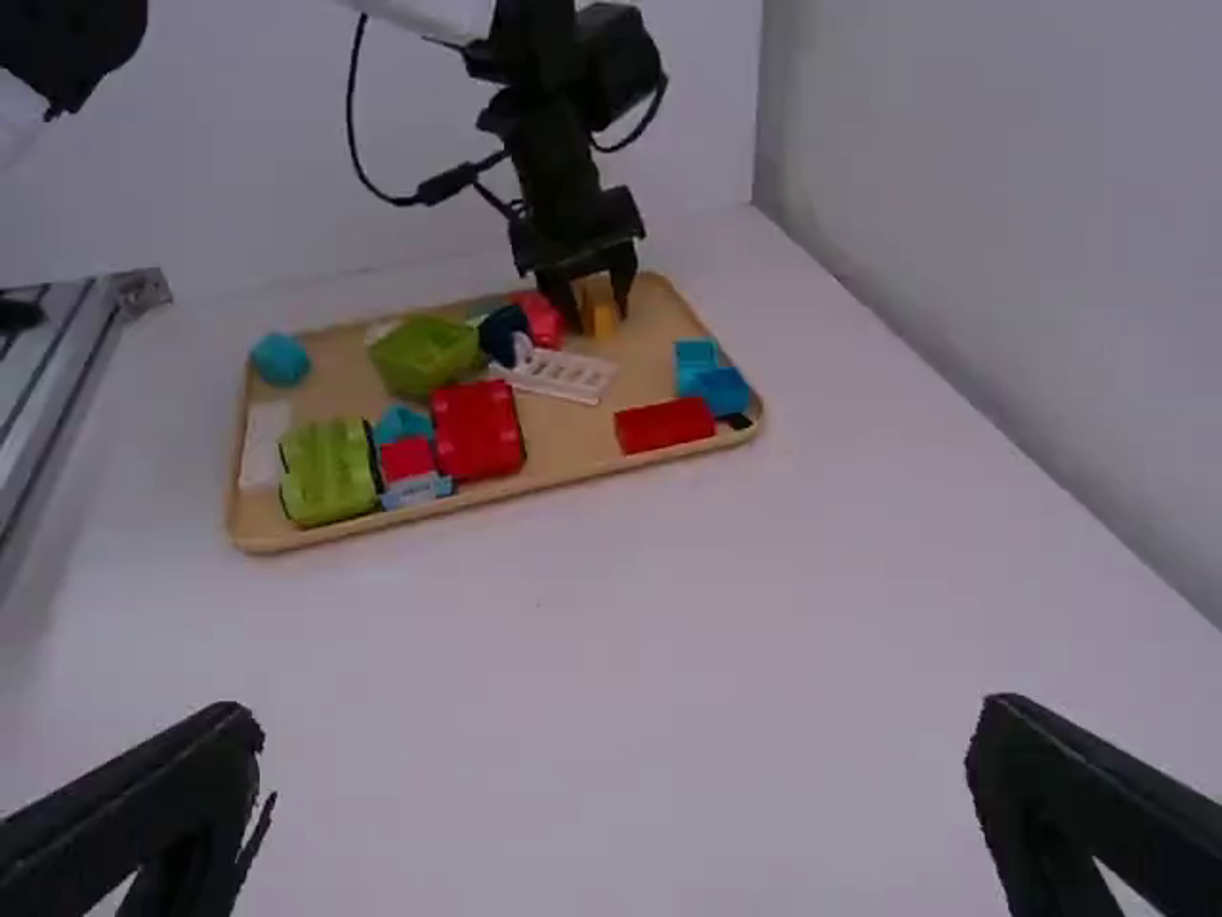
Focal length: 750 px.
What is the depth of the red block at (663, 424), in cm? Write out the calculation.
True size: about 6.7 cm
Edges: (616, 435), (710, 415)
Apparent size = sqrt((710 - 616)^2 + (435 - 415)^2) = 96 px
Distance from the camera = focal length * true size / apparent size = 750 * 6.7 / 96 = 52.3 cm
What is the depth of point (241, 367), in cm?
64.3
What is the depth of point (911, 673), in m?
0.39
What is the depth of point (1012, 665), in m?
0.39
